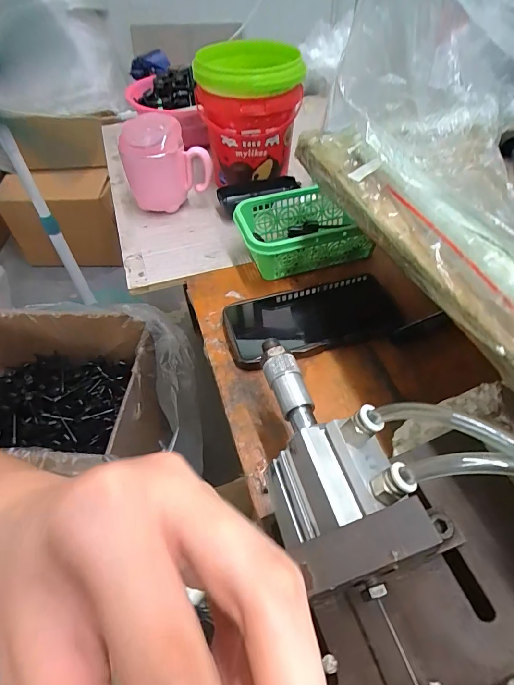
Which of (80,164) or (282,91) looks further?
(80,164)

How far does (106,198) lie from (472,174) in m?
1.326

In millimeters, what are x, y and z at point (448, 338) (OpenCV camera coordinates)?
(178, -4, 350)

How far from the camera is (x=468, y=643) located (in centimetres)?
18.2

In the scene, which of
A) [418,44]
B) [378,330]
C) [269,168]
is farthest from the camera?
[269,168]

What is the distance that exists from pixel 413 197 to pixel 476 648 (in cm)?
24.9

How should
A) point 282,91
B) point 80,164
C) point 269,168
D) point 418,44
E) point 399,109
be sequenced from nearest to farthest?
point 418,44, point 399,109, point 282,91, point 269,168, point 80,164

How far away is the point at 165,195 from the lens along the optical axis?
1.643 feet

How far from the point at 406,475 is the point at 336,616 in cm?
9.7

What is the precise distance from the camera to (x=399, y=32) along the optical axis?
24.9 centimetres

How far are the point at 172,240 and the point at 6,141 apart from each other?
0.654 metres

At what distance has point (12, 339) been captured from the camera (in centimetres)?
82.6

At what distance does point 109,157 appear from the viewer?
59.9 centimetres

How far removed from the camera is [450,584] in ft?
0.642

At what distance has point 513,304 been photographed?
0.182m

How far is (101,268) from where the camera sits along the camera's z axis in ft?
5.245

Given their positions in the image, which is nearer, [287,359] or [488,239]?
[488,239]

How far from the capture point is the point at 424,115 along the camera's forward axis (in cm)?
28.9

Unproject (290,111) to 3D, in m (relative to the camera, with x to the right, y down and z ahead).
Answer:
(0.041, -0.284, 0.464)

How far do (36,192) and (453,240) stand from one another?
1097 millimetres

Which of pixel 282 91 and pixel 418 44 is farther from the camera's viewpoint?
pixel 282 91

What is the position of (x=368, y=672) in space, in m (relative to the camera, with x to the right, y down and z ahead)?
(0.056, 0.165, 0.189)

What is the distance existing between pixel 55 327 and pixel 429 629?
0.814m
